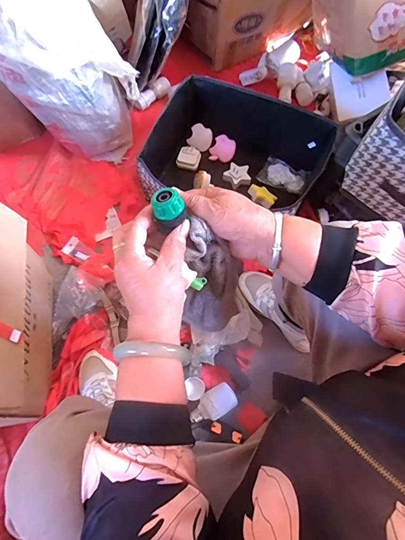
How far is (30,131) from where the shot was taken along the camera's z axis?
1011mm

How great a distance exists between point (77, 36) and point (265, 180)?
0.57 meters

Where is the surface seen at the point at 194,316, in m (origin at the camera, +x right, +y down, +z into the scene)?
(-0.011, 0.063, 0.456)

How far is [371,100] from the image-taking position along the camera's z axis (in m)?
0.92

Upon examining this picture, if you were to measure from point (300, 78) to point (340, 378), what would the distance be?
1098mm

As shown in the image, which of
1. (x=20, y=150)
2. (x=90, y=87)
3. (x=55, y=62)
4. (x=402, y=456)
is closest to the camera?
(x=402, y=456)

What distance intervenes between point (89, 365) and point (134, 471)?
52.5 centimetres

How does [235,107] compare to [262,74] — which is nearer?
[235,107]

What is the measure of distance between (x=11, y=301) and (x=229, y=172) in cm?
63.9

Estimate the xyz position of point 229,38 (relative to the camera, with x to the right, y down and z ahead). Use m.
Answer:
(0.087, -0.740, 1.075)

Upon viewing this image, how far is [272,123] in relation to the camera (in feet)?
3.01

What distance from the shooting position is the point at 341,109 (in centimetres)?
95.0

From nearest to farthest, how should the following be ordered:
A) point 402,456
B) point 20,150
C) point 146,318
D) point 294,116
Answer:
point 402,456, point 146,318, point 294,116, point 20,150

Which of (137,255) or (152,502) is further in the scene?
(137,255)

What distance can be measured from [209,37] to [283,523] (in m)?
1.25

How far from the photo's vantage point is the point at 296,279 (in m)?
0.37

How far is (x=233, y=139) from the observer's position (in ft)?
3.25

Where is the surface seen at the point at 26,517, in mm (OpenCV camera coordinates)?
(-154, 217, 295)

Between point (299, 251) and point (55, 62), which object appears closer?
point (299, 251)

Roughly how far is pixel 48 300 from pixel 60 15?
0.61m

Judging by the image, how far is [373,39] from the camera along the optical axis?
808 millimetres

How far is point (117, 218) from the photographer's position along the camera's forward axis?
93.3 cm

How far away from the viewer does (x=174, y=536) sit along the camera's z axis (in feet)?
0.83
